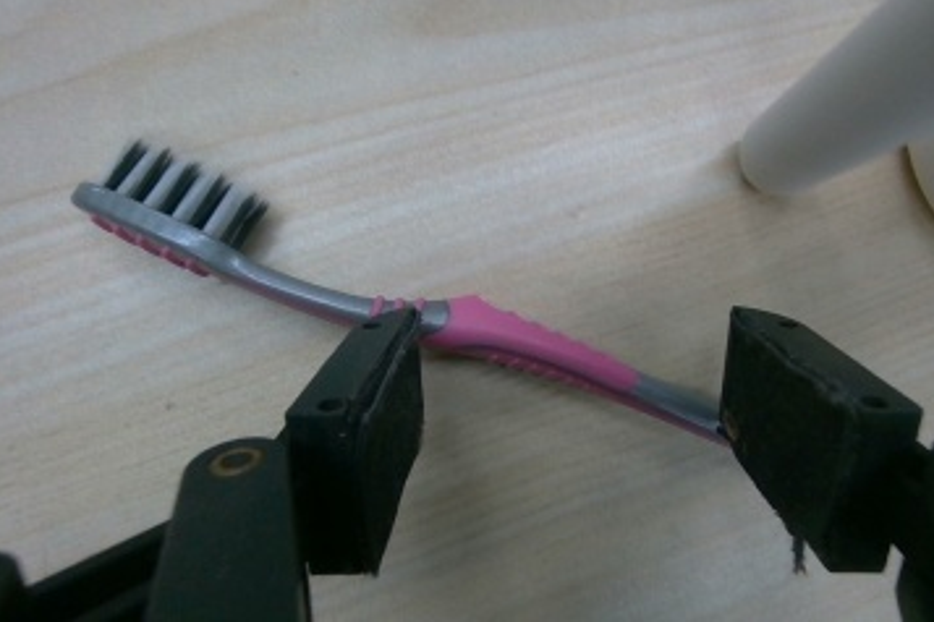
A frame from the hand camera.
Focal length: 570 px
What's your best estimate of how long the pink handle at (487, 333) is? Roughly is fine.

approximately 40 millimeters

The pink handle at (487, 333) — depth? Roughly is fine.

approximately 110 millimeters

